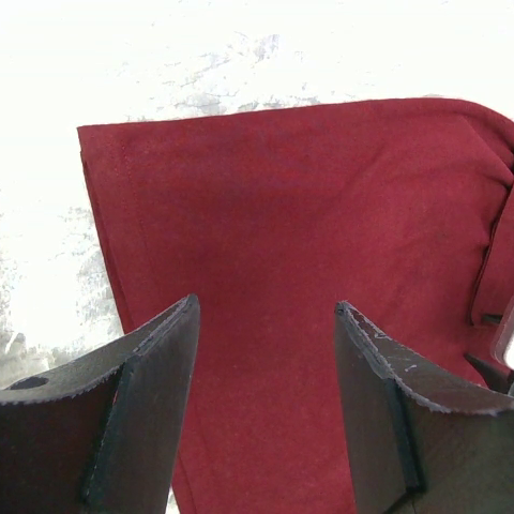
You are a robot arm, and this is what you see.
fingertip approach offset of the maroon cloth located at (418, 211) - 0.150 metres
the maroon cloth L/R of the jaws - Right
